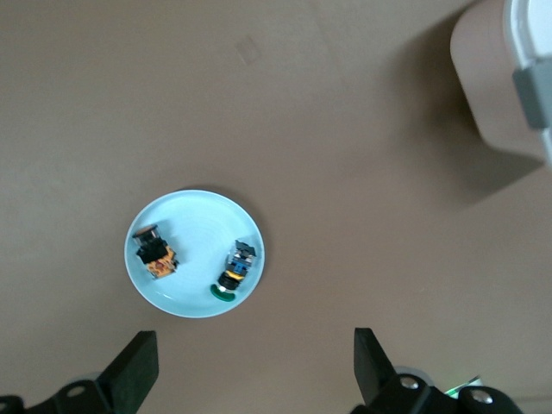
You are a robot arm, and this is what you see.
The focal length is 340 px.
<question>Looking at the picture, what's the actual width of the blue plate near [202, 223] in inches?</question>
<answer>approximately 7.3 inches</answer>
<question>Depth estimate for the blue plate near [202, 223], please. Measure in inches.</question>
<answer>approximately 18.1 inches</answer>
